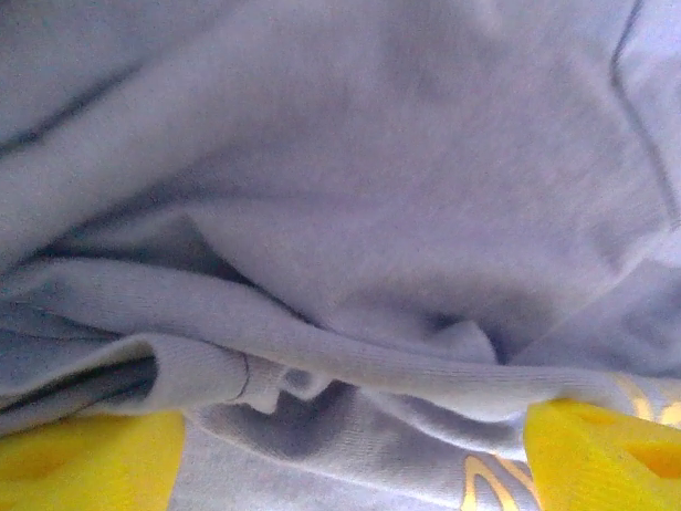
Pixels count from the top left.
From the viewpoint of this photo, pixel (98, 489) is 0.07 metres away.
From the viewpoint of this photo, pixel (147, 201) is 0.08 metres away.
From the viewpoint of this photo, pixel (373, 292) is 0.09 metres away.
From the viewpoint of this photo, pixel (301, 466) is 0.09 metres away.
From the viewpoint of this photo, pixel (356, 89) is 0.09 metres away.
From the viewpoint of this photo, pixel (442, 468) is 0.10 metres away.
